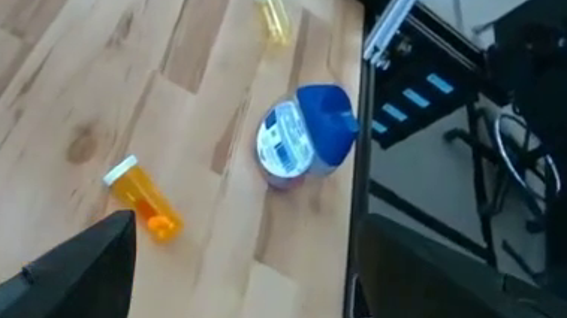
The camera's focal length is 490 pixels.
The additional distance from the camera to the spot at pixel (253,23), beyond the spot at pixel (132,132), is sixteen centimetres.
Looking through the camera, the spot at pixel (537,214) is about two hundred sixty-three centimetres away.
Relative to the camera, the spot at pixel (234,282) sits at a depth of thirty-seven centimetres.
The depth of the spot at pixel (65,30) is thirty-seven centimetres.
The spot at pixel (329,24) has a depth from the camera of sixty-two centimetres.
The estimated depth of the spot at pixel (202,127) from the camera is forty-two centimetres.
The distance from the spot at pixel (132,132) to the spot at pixel (329,24) is thirty-four centimetres.
